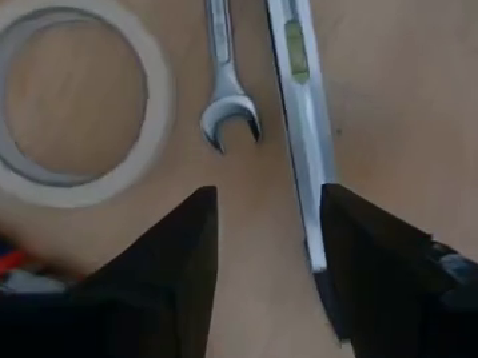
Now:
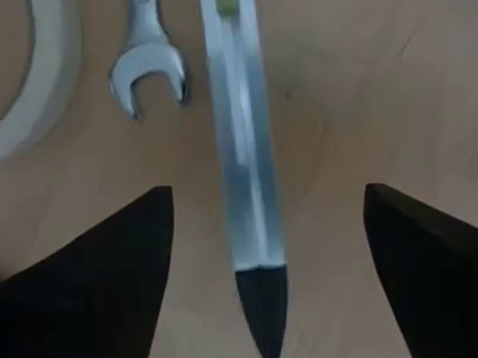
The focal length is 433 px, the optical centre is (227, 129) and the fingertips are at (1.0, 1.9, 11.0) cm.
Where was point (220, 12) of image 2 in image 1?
[294, 73]
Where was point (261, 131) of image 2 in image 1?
[327, 163]
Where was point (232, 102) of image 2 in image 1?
[306, 140]
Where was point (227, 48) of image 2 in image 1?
[300, 100]
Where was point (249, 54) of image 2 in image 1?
[316, 102]
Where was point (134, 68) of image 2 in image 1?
[218, 117]
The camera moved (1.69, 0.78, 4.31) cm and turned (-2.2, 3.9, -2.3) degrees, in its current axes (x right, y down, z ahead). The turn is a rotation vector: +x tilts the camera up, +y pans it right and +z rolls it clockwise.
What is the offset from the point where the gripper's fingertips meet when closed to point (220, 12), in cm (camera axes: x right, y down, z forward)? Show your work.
Same point in image 1: (294, 73)
Lens distortion: small
Corrected for the turn = (294, 73) rotated by (2.2, -3.9, 2.3) degrees = (267, 59)
Disparity in x = 267 - 220 = 47 px
Pixels from centre = 267 - 227 = 40 px
Depth = (focal length * move right - pixels from centre * move ahead) / disparity = (433 * 1.69 - 40 * 4.31) / 47 = (731.77 - 172.4) / 47 = 559.37 / 47 = 11.9 cm
Right of the camera = (x - centre x) * depth / focal length = (220 - 227) * 11.9 / 433 = -0.2 cm
Down from the camera = (y - centre y) * depth / focal length = (12 - 129) * 11.9 / 433 = -3.2 cm
Offset = (right, down, depth) - fingertips = (-0.2, -3.2, 11.9) - (1.0, 1.9, 11.0) = (-1.2, -5.1, 0.9) cm
Between the fingers? no
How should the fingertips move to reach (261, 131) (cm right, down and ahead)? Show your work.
Same point in image 1: (327, 163)
Lens distortion: small
Corrected for the turn = (327, 163) rotated by (2.2, -3.9, 2.3) degrees = (295, 149)
Disparity in x = 295 - 261 = 34 px
Pixels from centre = 295 - 227 = 68 px
Depth = (focal length * move right - pixels from centre * move ahead) / disparity = (433 * 1.69 - 68 * 4.31) / 34 = (731.77 - 293.08) / 34 = 438.69 / 34 = 12.9 cm
Right of the camera = (x - centre x) * depth / focal length = (261 - 227) * 12.9 / 433 = 1.0 cm
Down from the camera = (y - centre y) * depth / focal length = (131 - 129) * 12.9 / 433 = 0.1 cm
Offset = (right, down, depth) - fingertips = (1.0, 0.1, 12.9) - (1.0, 1.9, 11.0) = (0.0, -1.8, 1.9) cm
Between the fingers? no
